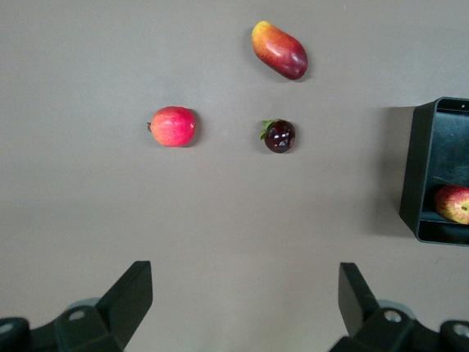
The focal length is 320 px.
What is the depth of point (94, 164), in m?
0.64
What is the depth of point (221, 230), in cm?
64.9
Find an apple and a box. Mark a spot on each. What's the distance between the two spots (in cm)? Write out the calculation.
Apple: at (459, 205), depth ≈ 55.8 cm
Box: at (418, 164), depth ≈ 55.4 cm
Offset across the image ≈ 10.5 cm
Depth offset = 55.8 - 55.4 = 0.4 cm
Straight-line distance = √(offset across the image² + depth offset²) = √(10.5² + 0.4²) = 10.5 cm
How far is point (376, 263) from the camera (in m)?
0.64
